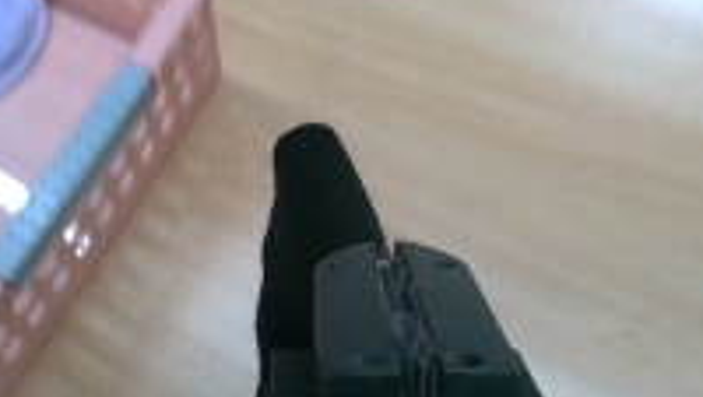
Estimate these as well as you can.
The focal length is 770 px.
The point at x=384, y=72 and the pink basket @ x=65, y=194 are 164 mm apart.
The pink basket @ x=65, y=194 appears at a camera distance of 225 mm.
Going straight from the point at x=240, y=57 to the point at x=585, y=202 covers 161 mm.
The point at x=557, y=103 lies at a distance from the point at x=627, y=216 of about 58 mm.
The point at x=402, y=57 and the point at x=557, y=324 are 135 mm apart.
